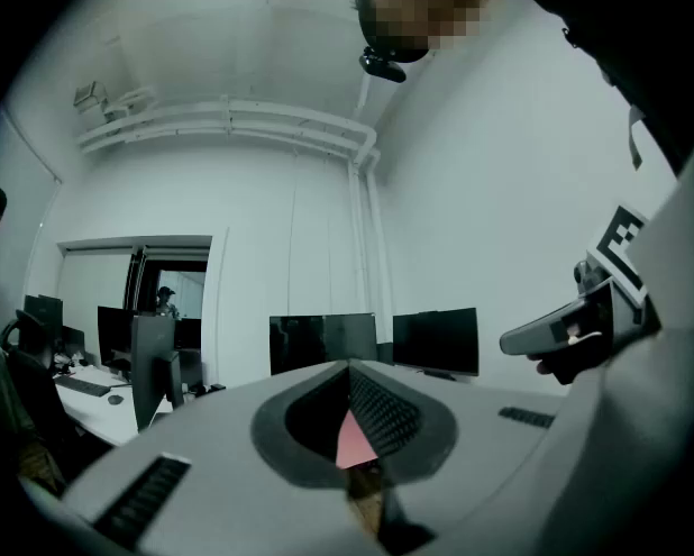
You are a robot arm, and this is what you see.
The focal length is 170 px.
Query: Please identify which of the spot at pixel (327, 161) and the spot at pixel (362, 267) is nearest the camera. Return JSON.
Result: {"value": "spot at pixel (362, 267)"}
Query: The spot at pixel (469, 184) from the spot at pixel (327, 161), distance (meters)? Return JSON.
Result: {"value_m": 1.367}
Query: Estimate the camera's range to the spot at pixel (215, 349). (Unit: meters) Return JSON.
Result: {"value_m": 0.842}
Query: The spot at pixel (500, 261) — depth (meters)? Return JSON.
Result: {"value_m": 0.743}
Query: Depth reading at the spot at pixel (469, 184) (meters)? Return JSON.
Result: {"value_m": 0.898}
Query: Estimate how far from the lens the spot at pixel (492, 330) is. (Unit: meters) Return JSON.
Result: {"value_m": 0.745}
